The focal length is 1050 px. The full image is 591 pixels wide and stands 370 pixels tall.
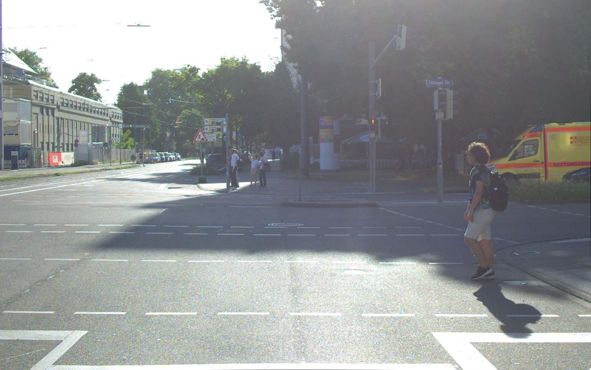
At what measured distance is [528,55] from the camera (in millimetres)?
48957

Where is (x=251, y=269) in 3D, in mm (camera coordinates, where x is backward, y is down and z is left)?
(-14743, 1220, 587)

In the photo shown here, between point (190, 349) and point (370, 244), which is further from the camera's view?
point (370, 244)

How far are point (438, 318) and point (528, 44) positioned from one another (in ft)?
121

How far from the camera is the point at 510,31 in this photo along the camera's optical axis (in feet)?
150

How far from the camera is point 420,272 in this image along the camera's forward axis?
14563mm

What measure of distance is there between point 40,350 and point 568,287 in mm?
6897

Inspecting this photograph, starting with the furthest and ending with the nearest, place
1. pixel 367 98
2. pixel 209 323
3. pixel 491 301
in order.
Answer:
1. pixel 367 98
2. pixel 491 301
3. pixel 209 323

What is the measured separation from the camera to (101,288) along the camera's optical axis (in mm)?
12468

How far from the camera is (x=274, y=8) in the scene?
184 ft

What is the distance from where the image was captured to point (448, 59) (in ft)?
156

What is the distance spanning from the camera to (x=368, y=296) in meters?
12.1

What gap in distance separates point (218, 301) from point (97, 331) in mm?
2137

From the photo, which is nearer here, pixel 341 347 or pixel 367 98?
pixel 341 347

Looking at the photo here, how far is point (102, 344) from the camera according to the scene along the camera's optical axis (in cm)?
881

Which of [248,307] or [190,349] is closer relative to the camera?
[190,349]

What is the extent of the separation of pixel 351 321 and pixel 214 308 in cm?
159

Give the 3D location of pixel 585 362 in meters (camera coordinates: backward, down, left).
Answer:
(-8.10, 1.38, -2.25)

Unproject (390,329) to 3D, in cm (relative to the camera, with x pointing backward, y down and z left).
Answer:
(-960, 133, -89)

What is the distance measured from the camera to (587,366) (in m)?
8.01

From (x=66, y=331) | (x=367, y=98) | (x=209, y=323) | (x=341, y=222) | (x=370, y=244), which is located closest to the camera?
(x=66, y=331)

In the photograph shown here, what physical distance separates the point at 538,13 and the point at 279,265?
33.9 meters

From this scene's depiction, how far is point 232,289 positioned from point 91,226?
10524 mm
